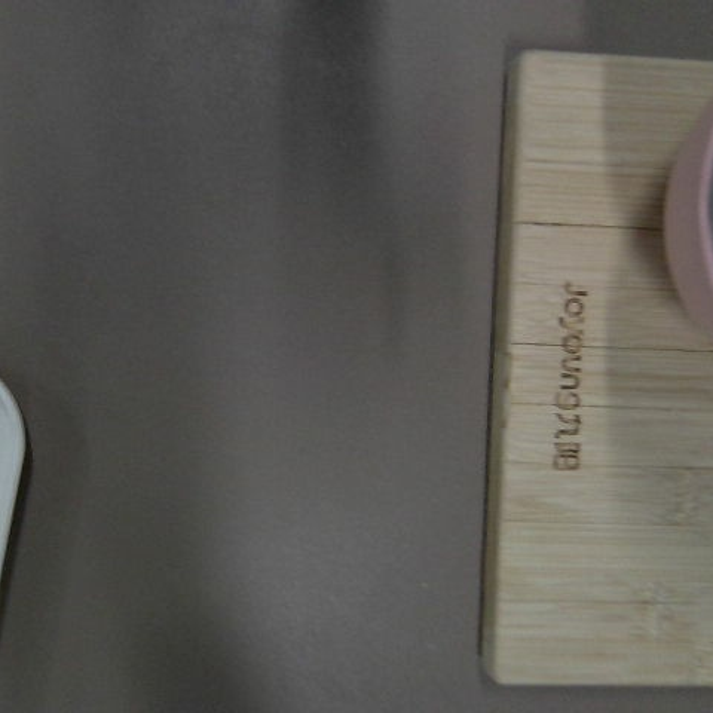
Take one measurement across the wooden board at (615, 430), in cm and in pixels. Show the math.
True span ≈ 23.9 cm
Edges: (615, 57), (615, 684)
Apparent span = 684 − 57 = 627 px
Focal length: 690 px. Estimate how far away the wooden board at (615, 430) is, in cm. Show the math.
Depth = focal length × true span / apparent span = 690 × 23.9 / 627 = 26.3 cm
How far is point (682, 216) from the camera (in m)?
0.211
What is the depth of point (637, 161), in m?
0.254
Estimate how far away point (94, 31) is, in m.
0.256
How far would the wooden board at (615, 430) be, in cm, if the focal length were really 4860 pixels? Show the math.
Depth = focal length × true span / apparent span = 4860 × 23.9 / 627 = 185.3 cm
